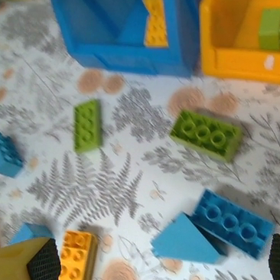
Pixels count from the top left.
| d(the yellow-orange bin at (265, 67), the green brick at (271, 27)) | 5 centimeters |
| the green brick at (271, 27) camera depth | 27 centimeters |
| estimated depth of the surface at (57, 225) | 34 centimeters |
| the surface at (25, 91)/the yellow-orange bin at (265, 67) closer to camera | the yellow-orange bin at (265, 67) |
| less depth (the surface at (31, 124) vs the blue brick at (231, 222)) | the blue brick at (231, 222) |
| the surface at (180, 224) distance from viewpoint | 25 centimeters |
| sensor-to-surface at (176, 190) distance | 29 centimeters |
